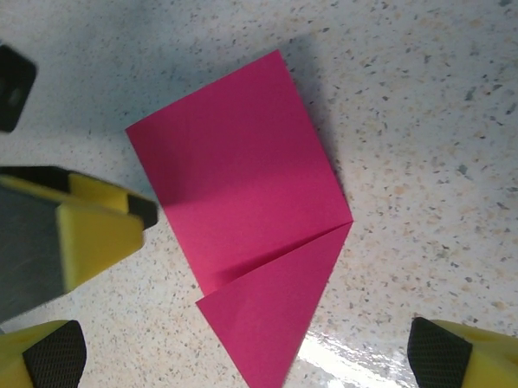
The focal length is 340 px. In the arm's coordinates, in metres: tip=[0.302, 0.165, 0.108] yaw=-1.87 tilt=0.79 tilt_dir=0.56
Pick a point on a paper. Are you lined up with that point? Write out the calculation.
Paper: pixel (249, 225)
Spot straight below the gripper: (365, 281)
Error right in the image ≈ -0.056 m
Error up in the image ≈ 0.029 m
Image right, in the arm's axes = (cos(yaw), sin(yaw)) = (cos(-1.87), sin(-1.87)) = (-0.295, -0.956)
Image up, in the arm's axes = (-sin(yaw), cos(yaw)) = (0.956, -0.295)
Move = error right × image right + error up × image up = -0.056 × (-0.295, -0.956) + 0.029 × (0.956, -0.295) = (0.044, 0.045) m
New position = tip + move = (0.302, 0.165) + (0.044, 0.045) = (0.346, 0.210) m
Distance to move = √(0.044² + 0.045²) = 0.063 m
Lined up (within 0.02 m)? 0.063 ≥ 0.02, so no
